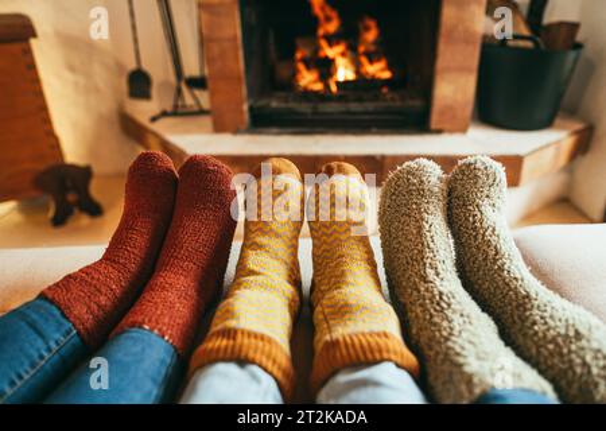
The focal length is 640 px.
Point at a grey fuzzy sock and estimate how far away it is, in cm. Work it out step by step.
Pixel: (441, 294)
Opposite edges: (392, 175), (481, 393)
Size in pixels = √((481 − 392)² + (393 − 175)²) = 235 px
Physical size ≈ 25.1 cm
Distance = focal length × physical size / size in pixels = 640 × 25.1 / 235 = 68.4 cm
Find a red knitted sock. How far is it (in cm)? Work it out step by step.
Pixel: (189, 256)
Opposite edges: (164, 338), (218, 162)
Size in pixels = √((218 − 164)² + (338 − 162)²) = 184 px
Physical size ≈ 23.2 cm
Distance = focal length × physical size / size in pixels = 640 × 23.2 / 184 = 80.7 cm
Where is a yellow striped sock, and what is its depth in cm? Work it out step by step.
Pixel: (348, 283)
Opposite edges: (331, 164), (361, 364)
Size in pixels = √((361 − 331)² + (364 − 164)²) = 202 px
Physical size ≈ 23.2 cm
Distance = focal length × physical size / size in pixels = 640 × 23.2 / 202 = 73.5 cm
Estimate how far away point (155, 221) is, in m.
0.891
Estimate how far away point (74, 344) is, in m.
0.676
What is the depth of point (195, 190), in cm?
90.9
